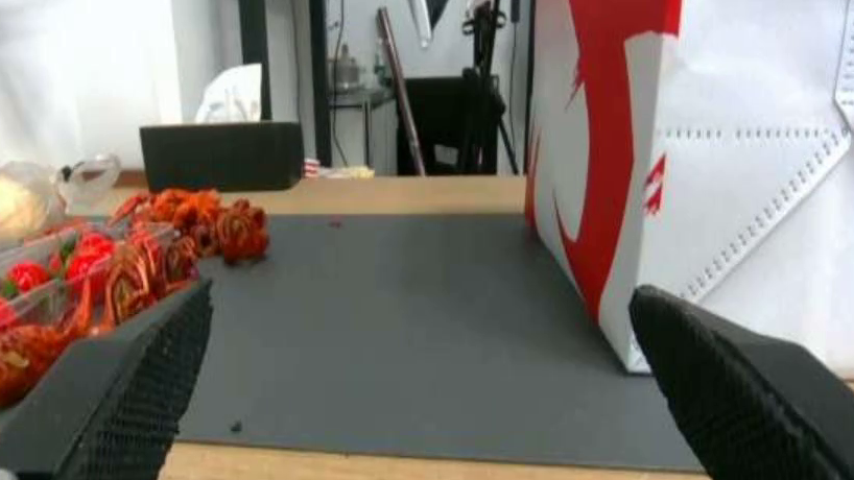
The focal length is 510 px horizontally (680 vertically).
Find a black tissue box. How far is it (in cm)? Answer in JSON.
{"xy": [258, 156], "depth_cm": 76.7}
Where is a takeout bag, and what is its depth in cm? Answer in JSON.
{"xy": [704, 109], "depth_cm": 23.9}
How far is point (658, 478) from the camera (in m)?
0.203
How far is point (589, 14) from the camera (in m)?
0.300
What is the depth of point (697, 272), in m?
0.254
